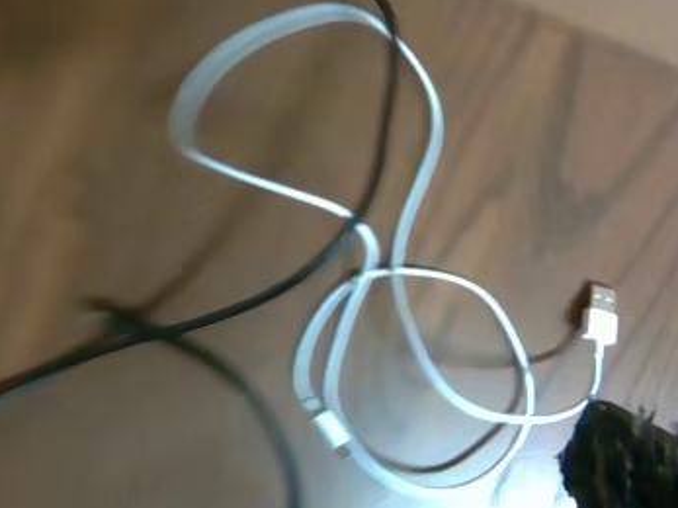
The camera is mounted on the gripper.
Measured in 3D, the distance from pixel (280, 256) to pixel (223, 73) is 9.4 cm.
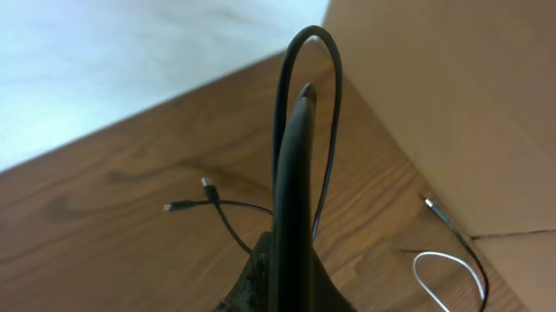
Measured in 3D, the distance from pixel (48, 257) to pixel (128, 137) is 17.1 cm.
